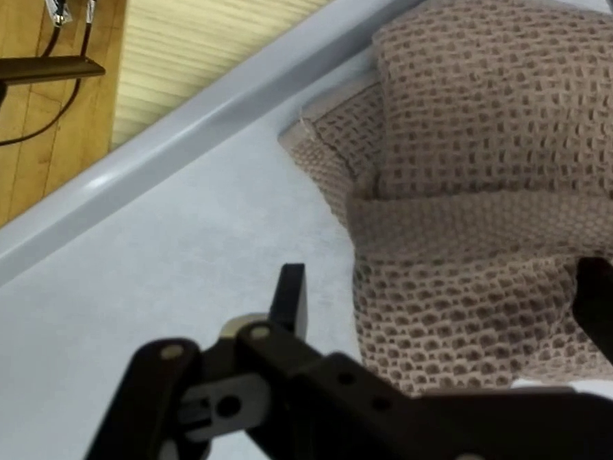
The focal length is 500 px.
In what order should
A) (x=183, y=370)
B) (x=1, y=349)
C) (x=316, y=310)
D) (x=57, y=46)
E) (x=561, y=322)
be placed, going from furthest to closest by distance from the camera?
(x=57, y=46), (x=1, y=349), (x=316, y=310), (x=561, y=322), (x=183, y=370)

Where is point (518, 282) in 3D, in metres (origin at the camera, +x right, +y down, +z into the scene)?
(0.065, 0.016, 0.150)

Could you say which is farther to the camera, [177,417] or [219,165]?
[219,165]

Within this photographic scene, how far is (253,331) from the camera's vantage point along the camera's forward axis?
4.47 inches

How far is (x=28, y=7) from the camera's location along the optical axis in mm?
909

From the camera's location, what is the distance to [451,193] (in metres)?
0.150

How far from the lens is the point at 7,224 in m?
0.214

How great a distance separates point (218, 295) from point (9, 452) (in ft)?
0.497

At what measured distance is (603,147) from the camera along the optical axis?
0.464ft

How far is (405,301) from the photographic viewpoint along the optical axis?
156mm

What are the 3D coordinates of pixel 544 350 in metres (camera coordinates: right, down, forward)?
(0.077, 0.039, 0.156)

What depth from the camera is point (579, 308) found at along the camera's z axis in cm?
14.6

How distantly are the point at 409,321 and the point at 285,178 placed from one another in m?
0.086

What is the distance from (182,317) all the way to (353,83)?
0.134 meters

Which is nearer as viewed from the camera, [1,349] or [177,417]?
[177,417]

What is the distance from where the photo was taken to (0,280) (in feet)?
0.779

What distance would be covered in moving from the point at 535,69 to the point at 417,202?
0.053m

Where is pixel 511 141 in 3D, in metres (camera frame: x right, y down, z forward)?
(0.062, -0.027, 0.146)

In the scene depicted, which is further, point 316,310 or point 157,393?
point 316,310

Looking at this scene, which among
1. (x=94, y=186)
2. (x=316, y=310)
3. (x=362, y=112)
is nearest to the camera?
(x=362, y=112)

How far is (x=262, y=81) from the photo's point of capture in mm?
186

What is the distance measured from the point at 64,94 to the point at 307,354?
100.1cm

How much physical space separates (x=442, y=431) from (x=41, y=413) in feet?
0.842
